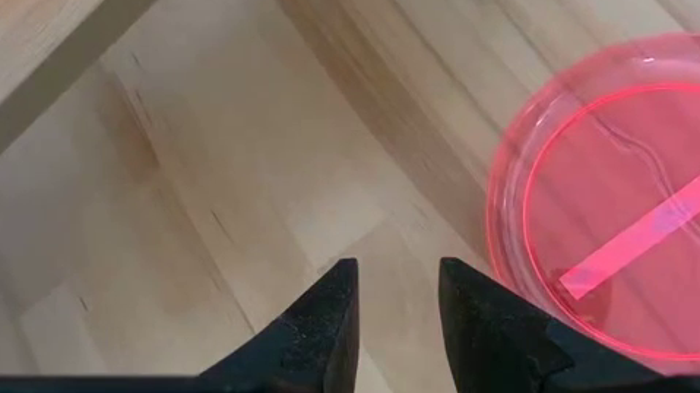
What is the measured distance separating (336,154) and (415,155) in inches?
1.66

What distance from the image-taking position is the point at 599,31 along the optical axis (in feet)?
0.74

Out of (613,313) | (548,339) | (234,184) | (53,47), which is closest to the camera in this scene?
(548,339)

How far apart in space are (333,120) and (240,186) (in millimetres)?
64

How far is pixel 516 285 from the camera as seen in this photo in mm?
222

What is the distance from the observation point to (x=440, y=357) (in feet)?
0.75

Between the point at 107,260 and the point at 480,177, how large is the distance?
22.0 centimetres

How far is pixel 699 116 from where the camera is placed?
209mm

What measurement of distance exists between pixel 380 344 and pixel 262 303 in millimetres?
67

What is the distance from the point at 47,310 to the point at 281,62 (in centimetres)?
20.8

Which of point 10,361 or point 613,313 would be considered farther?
point 10,361

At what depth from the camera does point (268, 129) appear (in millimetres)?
264

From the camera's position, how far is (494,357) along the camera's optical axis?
0.237 ft

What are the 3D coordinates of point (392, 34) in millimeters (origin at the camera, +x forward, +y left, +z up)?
(252, -23, 87)

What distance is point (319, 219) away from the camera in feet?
0.82

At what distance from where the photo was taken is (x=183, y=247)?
270 mm

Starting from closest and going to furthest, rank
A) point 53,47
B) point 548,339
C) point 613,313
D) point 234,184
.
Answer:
1. point 548,339
2. point 53,47
3. point 613,313
4. point 234,184

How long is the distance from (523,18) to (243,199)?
17.6cm

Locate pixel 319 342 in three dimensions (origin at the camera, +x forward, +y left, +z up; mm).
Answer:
(66, 4, -20)

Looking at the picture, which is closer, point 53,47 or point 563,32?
point 53,47

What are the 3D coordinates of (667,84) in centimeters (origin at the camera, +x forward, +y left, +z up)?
(21.4, -14.8, 5.2)

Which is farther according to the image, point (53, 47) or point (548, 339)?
point (53, 47)

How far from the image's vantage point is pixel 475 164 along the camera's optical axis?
0.766 feet
